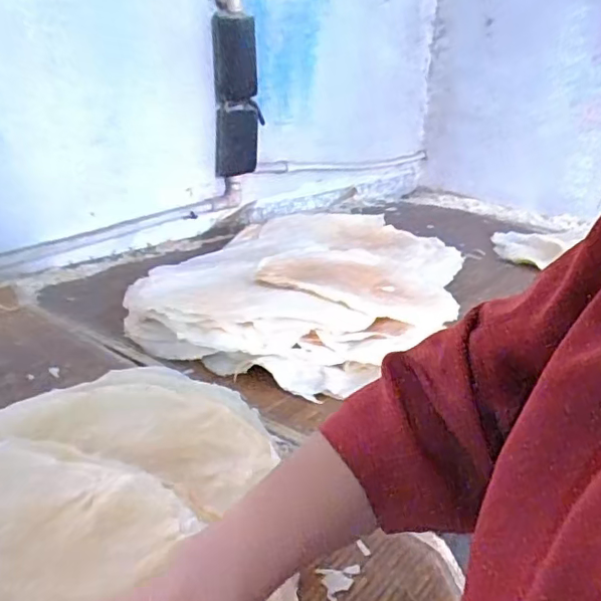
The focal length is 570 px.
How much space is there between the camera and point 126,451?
582 millimetres

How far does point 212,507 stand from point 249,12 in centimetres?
119.1

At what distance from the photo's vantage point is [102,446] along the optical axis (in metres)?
0.58

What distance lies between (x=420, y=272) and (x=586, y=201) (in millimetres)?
1147

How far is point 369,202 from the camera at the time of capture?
2.08 m

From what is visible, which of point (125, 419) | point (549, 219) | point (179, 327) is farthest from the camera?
point (549, 219)

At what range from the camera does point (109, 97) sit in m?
1.13

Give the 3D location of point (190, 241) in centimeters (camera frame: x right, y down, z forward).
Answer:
(-26.8, -14.3, 138.8)

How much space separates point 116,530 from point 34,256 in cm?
82.0

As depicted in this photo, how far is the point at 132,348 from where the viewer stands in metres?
0.83

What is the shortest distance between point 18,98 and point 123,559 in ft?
2.90

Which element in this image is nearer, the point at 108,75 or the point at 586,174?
the point at 108,75

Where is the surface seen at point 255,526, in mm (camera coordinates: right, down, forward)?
(-24, 122, 308)

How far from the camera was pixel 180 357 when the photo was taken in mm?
811

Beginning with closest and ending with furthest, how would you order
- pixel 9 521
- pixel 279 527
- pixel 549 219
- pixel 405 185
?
pixel 279 527
pixel 9 521
pixel 549 219
pixel 405 185

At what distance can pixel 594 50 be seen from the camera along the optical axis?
181.9 cm

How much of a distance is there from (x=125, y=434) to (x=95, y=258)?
0.69 meters

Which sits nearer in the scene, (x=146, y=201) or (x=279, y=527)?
(x=279, y=527)

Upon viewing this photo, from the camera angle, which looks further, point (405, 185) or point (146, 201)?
point (405, 185)

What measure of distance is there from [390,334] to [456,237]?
85.4 centimetres

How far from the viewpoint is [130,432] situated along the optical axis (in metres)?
0.60

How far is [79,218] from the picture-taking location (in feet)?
3.90

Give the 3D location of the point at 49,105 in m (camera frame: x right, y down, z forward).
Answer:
(-0.455, -0.355, 1.036)
